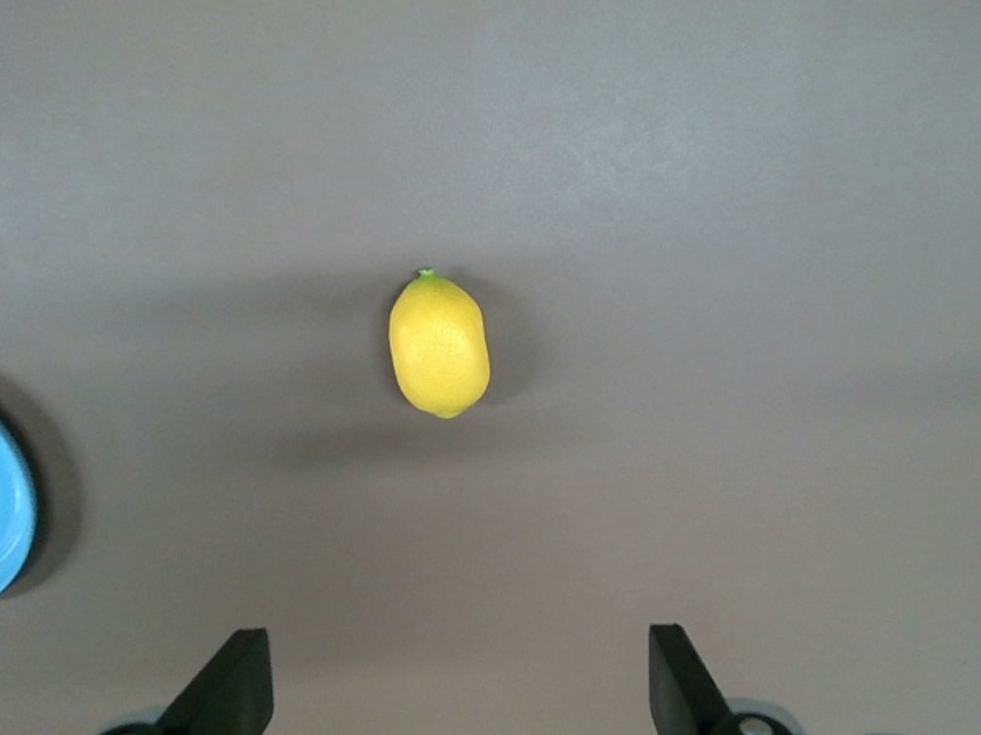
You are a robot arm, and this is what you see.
| tool tip to the blue plate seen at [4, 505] (cm) | 44.8 |
| the lemon left or right of hand | left |
| the lemon forward distance from tips along the gripper's pointing direction (cm) | 22.7 |
